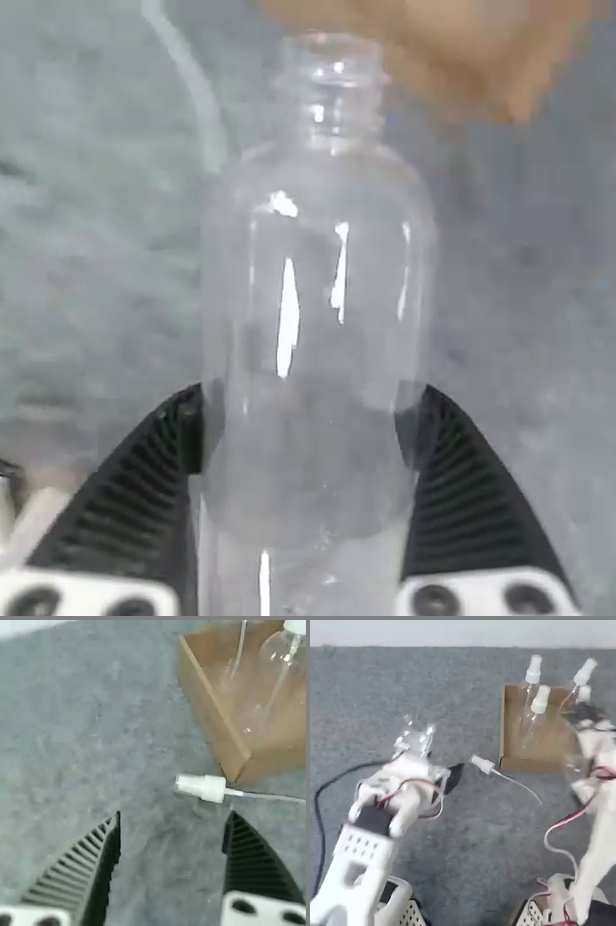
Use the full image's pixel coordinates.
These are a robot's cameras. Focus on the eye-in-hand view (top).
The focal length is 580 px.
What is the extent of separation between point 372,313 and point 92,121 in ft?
0.487

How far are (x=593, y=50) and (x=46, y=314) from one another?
0.799 feet

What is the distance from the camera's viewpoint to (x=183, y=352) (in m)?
0.246

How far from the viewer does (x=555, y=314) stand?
0.255 meters

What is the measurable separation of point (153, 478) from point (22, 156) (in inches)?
6.70

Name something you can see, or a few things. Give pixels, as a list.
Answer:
- clear bottle (317, 281)

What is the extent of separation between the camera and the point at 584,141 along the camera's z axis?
0.236 metres

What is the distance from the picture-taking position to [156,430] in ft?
0.369

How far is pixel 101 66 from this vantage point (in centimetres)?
21.8

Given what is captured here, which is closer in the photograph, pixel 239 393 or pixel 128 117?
pixel 239 393

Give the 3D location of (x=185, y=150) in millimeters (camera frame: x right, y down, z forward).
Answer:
(-47, -61, 226)

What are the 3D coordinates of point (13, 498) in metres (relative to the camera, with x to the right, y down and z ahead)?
(-0.124, 0.080, 0.250)

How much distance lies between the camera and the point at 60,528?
0.086 metres

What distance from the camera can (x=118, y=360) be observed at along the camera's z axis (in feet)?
0.803

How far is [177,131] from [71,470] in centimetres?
15.0

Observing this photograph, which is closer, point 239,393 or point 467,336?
point 239,393

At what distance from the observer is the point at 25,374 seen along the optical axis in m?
0.243

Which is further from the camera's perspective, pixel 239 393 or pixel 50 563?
pixel 239 393
